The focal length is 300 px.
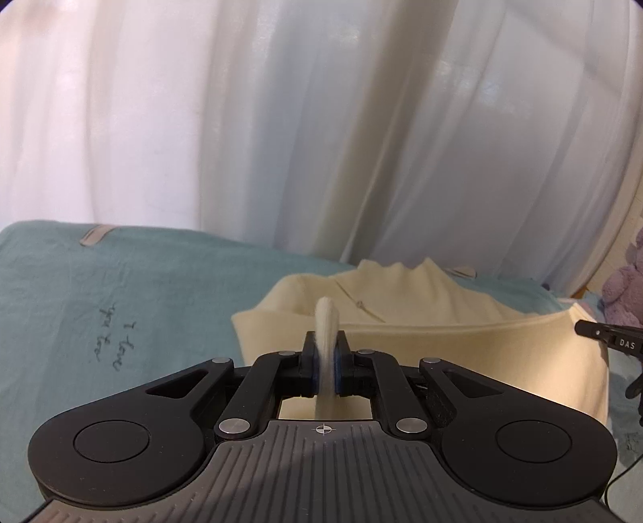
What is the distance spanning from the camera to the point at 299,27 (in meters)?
0.30

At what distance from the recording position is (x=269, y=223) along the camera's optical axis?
47.2cm

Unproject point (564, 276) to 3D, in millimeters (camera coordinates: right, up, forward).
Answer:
(731, -30, 701)

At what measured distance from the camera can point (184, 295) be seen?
315mm

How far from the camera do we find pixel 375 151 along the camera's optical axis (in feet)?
1.31

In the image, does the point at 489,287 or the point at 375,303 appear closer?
the point at 375,303

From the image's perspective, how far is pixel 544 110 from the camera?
0.41 m

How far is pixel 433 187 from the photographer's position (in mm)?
496

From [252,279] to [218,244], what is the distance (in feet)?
0.29

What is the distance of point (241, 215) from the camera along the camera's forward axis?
0.46 metres

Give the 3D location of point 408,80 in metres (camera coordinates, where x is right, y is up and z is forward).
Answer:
(0.116, 0.255, 0.345)

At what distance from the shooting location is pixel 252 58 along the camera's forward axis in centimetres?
32.4

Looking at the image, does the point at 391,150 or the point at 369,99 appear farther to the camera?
the point at 391,150

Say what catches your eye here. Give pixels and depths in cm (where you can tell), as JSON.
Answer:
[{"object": "cream sweater", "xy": [462, 346]}, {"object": "teal bedsheet", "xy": [121, 298], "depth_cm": 28.4}]

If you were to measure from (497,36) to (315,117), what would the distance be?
35.3 centimetres

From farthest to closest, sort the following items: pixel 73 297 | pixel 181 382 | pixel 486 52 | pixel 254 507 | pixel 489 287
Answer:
pixel 489 287 → pixel 486 52 → pixel 73 297 → pixel 181 382 → pixel 254 507

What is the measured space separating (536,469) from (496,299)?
48.4 centimetres

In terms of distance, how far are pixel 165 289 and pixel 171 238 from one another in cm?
10.5
